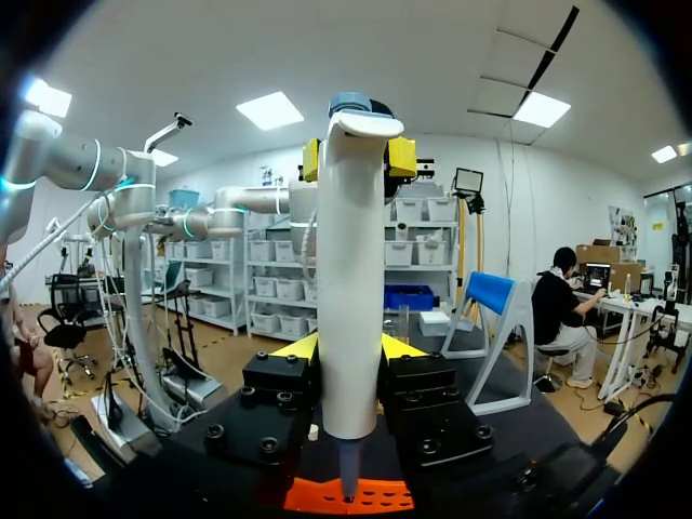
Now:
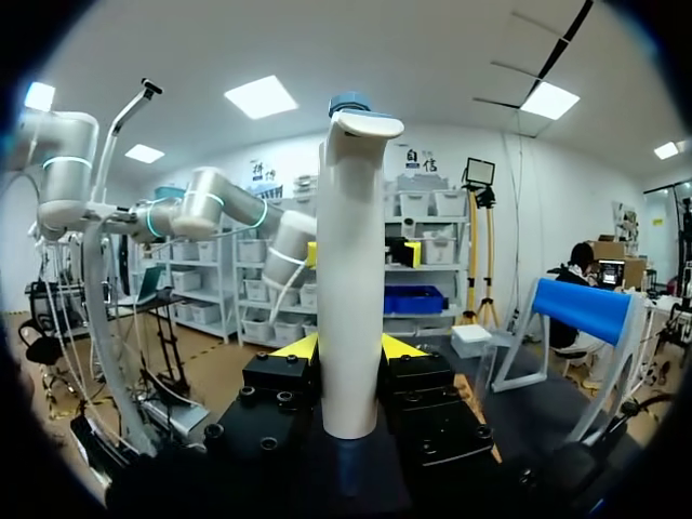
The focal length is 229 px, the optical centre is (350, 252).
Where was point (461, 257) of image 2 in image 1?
[453, 259]
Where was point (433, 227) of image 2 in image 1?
[425, 231]
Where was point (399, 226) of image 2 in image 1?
[393, 230]
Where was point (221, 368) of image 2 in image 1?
[230, 356]
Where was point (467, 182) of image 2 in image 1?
[456, 190]
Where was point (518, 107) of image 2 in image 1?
[511, 117]
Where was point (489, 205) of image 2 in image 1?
[479, 211]
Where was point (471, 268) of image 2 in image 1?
[460, 269]
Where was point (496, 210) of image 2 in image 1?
[487, 215]
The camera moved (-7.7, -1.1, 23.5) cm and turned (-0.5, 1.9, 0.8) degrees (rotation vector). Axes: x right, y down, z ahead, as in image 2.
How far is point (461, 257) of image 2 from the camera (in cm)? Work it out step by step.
Same point in image 1: (453, 259)
Lens distortion: too large to triangulate
Depth ≈ 221.1 cm
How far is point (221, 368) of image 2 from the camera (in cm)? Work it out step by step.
Same point in image 1: (230, 356)
Lens distortion: too large to triangulate
Depth ≈ 168.7 cm
